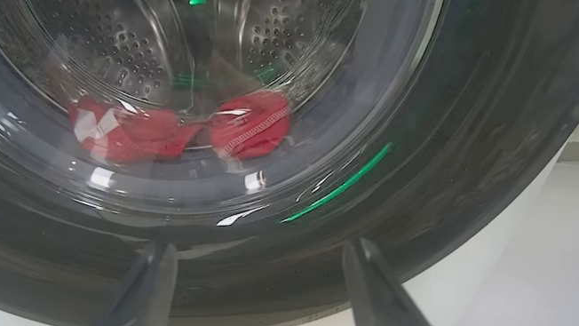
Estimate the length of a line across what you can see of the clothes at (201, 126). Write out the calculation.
Physical span ≈ 17.1 cm
Endpoints: (73, 131), (288, 123)
Span in pixels = √((288 - 73)² + (131 - 123)²) = 215 px
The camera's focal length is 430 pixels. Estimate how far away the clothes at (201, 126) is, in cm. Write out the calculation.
Depth = focal length × physical span / span in pixels = 430 × 17.1 / 215 = 34.2 cm
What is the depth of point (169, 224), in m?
0.35
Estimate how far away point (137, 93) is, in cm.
34.2
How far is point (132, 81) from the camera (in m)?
0.34
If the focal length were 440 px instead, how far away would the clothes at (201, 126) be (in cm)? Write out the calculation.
Depth = focal length × physical span / span in pixels = 440 × 17.1 / 215 = 35.0 cm
